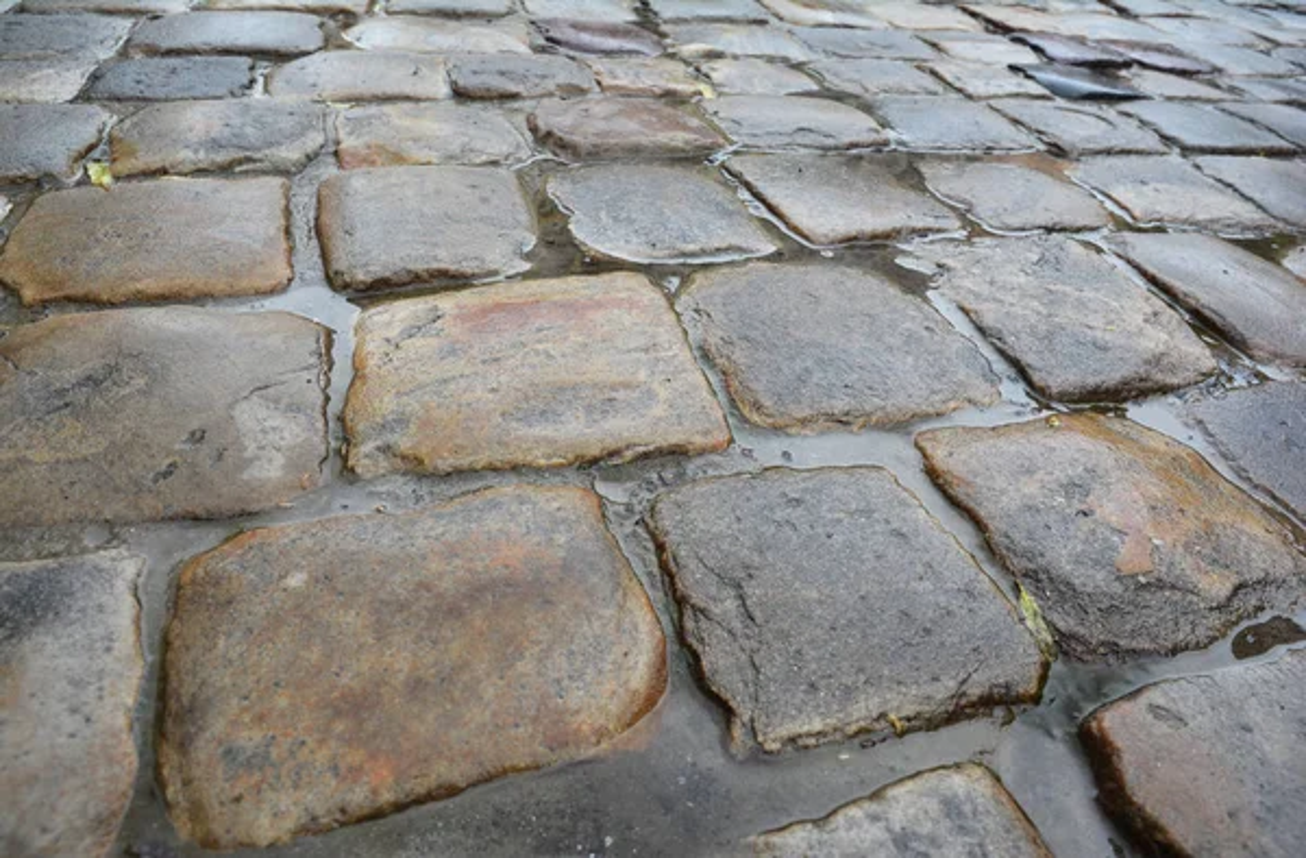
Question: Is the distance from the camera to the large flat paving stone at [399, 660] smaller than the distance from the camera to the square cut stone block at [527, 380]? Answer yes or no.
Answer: Yes.

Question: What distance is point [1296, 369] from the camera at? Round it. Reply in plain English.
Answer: Looking through the camera, point [1296, 369] is about 65 cm away.

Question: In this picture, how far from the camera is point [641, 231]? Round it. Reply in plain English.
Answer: From the look of it, point [641, 231] is 71 cm from the camera.

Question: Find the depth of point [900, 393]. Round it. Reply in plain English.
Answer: The depth of point [900, 393] is 58 cm.

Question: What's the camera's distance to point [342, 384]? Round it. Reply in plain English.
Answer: Point [342, 384] is at a depth of 55 cm.

